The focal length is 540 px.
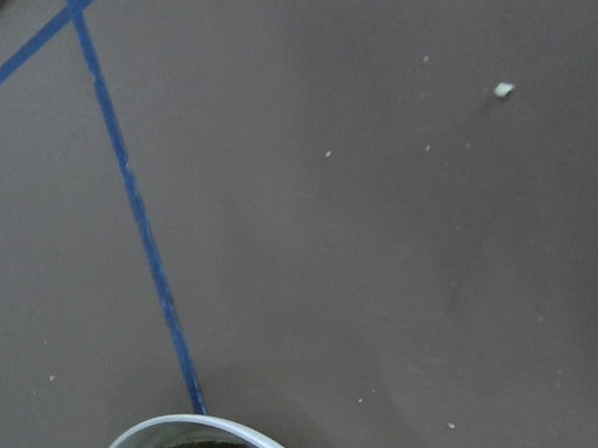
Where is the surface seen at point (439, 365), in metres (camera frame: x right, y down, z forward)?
(0.062, 0.062, 0.234)

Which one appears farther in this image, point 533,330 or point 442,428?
point 442,428

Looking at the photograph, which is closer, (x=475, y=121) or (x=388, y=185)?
(x=475, y=121)

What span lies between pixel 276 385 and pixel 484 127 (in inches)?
6.46

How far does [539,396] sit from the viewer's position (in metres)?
0.213

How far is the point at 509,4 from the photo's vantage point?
209mm

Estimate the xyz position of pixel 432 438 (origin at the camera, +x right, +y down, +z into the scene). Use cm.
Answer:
(6.0, 9.6, 23.8)

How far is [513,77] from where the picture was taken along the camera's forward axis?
210mm

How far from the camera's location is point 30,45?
0.359m

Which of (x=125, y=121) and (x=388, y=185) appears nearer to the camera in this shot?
(x=388, y=185)

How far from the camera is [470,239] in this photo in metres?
0.223

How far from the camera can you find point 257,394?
28.6 cm

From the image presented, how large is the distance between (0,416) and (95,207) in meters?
0.196

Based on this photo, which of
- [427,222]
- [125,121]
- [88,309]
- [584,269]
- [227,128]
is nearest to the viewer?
[584,269]

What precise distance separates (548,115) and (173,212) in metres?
0.200

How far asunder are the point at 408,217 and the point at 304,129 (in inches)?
2.63

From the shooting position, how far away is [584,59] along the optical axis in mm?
197

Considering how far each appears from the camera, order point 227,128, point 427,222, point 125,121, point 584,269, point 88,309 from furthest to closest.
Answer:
point 88,309 > point 125,121 > point 227,128 > point 427,222 > point 584,269

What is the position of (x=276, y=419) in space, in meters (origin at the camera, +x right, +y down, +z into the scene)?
(-0.011, 0.102, 0.281)

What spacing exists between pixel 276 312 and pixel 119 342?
121mm

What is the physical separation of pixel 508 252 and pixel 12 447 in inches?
15.18

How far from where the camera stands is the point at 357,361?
10.03 inches

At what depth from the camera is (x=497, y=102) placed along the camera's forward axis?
0.213 metres
